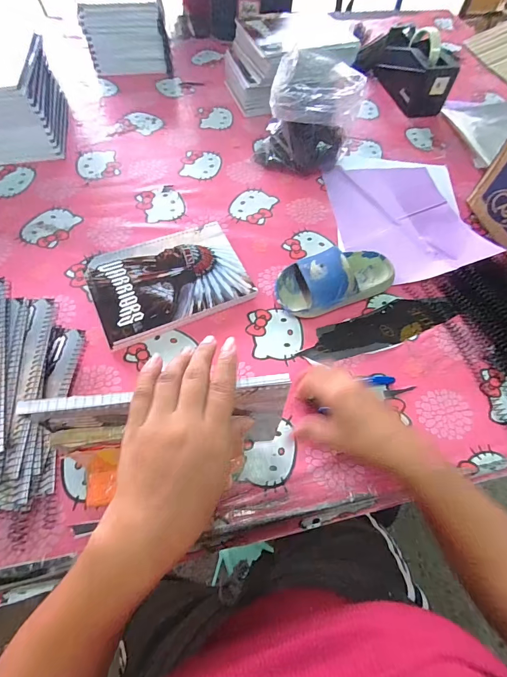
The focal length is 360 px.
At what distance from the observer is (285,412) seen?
427 millimetres

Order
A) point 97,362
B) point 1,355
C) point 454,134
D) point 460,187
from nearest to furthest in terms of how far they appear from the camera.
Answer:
point 1,355, point 97,362, point 460,187, point 454,134

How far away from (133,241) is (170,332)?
17.3cm

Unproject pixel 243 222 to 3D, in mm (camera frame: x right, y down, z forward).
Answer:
(-16, -189, 581)

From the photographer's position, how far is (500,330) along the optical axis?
18.86 inches

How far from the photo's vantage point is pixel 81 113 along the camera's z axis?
711 mm

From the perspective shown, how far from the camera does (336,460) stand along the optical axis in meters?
0.397

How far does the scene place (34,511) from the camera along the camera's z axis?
1.159 ft

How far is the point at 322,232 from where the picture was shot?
577mm

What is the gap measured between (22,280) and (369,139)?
67.6 centimetres

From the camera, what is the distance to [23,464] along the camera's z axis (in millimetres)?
337

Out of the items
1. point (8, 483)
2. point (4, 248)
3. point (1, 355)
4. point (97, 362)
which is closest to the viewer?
point (8, 483)

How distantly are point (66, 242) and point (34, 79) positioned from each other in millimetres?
277

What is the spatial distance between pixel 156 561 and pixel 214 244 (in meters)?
0.417

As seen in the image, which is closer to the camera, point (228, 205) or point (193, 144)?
point (228, 205)

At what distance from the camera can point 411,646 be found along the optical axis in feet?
0.661

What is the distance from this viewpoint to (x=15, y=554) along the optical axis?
1.101 feet

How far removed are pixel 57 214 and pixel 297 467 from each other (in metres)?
0.522

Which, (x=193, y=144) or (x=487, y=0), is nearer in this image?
(x=193, y=144)

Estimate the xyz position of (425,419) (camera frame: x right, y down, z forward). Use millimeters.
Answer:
(205, 97, 426)

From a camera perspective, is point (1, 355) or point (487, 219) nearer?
point (1, 355)

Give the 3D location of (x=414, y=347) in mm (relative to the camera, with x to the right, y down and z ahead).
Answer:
(215, 11, 477)

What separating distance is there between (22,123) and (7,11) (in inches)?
46.67
